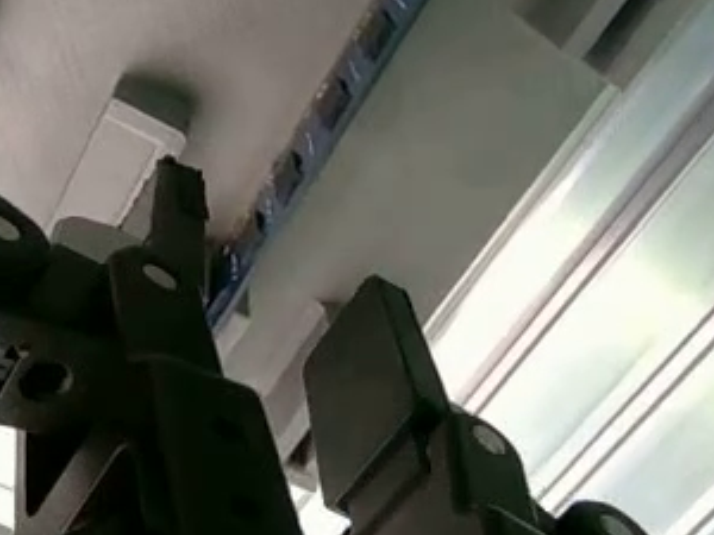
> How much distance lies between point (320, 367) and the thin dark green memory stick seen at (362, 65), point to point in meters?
0.059 metres
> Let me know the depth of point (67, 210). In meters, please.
0.196 metres
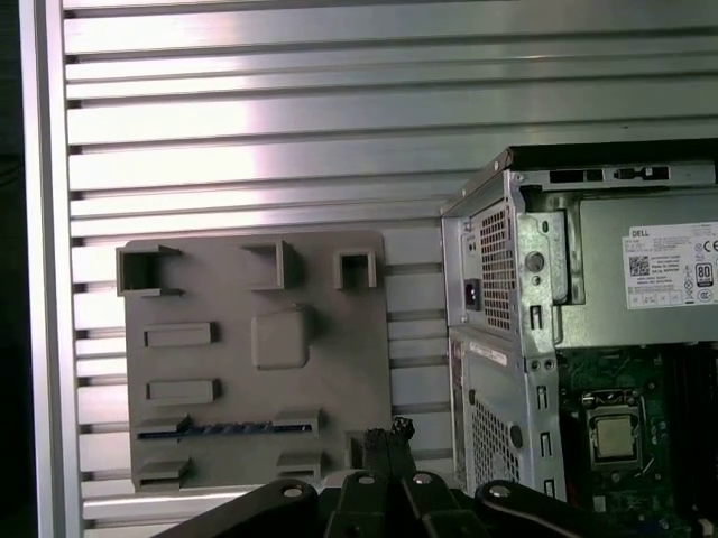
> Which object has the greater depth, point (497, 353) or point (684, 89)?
point (684, 89)
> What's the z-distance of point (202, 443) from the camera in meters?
0.365 metres
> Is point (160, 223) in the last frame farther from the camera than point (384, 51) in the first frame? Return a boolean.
true
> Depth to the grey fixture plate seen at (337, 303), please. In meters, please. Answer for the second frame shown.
0.372 metres
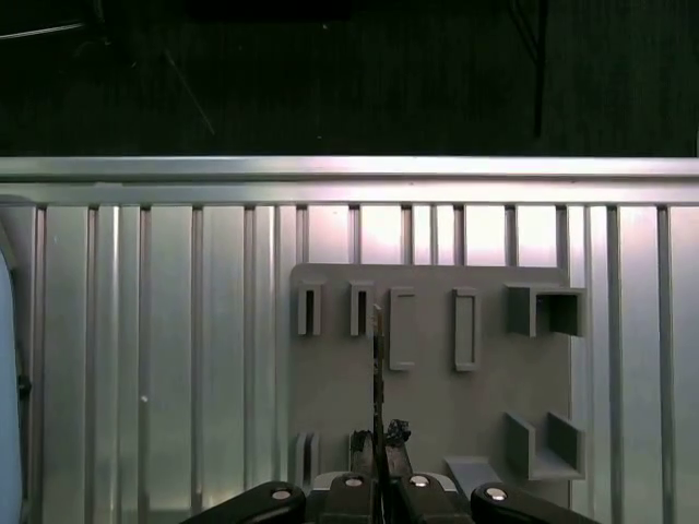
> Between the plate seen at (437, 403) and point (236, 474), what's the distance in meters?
0.158 metres
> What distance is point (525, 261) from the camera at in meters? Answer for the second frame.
0.212 metres
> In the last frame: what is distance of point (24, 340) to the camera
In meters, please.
0.316 metres
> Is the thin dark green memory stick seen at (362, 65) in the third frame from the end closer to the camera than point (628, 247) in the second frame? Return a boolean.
true
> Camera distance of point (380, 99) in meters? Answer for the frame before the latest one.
0.385 metres
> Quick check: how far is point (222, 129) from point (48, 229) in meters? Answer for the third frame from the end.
0.044 metres
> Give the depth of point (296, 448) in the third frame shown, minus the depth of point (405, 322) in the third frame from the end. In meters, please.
0.148 metres
